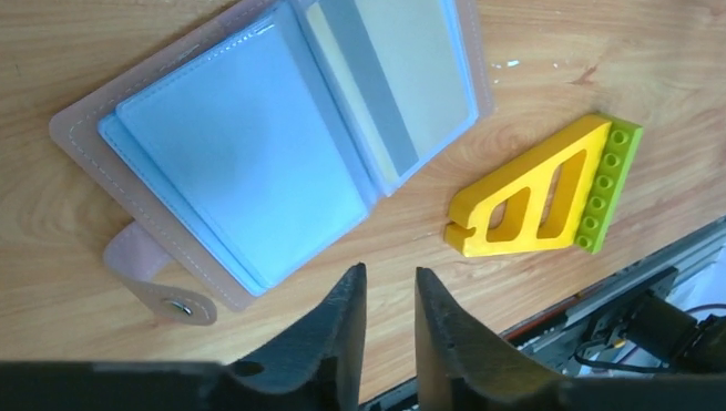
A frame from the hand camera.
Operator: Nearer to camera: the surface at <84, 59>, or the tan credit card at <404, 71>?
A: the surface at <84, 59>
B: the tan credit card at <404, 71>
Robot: A
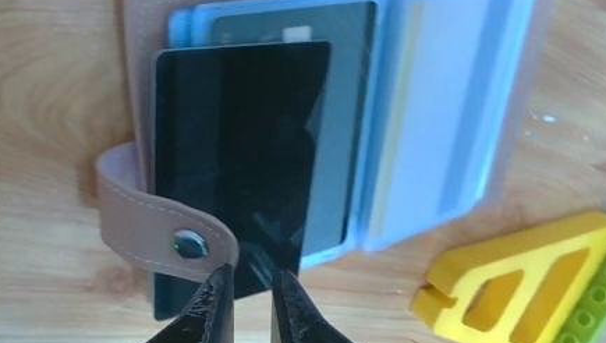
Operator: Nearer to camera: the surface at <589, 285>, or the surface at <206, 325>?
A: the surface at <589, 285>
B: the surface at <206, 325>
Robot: B
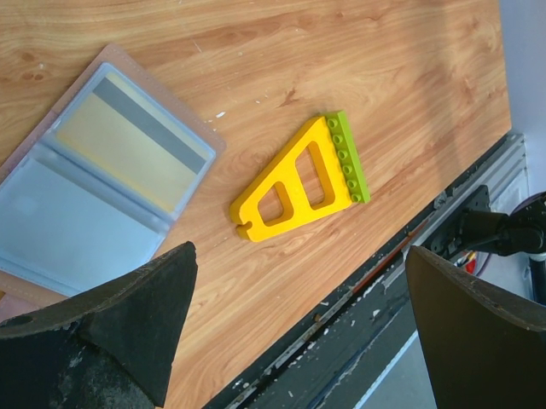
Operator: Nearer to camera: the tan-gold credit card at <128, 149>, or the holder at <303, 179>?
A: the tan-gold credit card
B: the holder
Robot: A
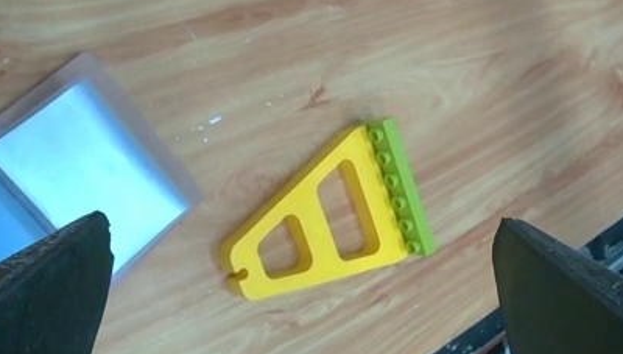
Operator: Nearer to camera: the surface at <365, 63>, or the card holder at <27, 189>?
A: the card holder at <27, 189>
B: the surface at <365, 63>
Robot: A
